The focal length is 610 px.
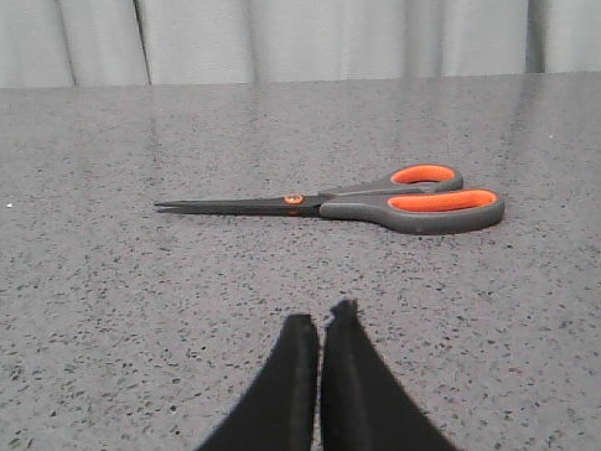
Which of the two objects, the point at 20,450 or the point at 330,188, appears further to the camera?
the point at 330,188

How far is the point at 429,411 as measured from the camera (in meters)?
0.22

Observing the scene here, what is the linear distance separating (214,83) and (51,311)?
1.249ft

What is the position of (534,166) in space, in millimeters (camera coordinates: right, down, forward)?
(161, -40, 415)

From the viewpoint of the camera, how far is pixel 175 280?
0.980 ft

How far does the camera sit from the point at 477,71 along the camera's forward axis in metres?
0.64

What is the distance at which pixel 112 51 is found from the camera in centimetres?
58.9

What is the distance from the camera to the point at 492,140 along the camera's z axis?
46.3 centimetres

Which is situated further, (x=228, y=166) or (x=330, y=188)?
(x=228, y=166)

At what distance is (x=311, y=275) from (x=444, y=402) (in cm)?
9.7

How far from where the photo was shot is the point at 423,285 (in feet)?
0.95

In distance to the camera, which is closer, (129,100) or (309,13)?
(129,100)

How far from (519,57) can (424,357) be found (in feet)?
1.62

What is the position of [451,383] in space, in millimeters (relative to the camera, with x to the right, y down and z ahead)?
(57, 59, 233)

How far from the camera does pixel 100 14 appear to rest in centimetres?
57.1

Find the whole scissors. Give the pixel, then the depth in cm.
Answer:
(352, 201), 35.0 cm

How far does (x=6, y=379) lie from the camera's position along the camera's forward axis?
0.24m

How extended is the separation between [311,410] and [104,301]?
8.72 inches
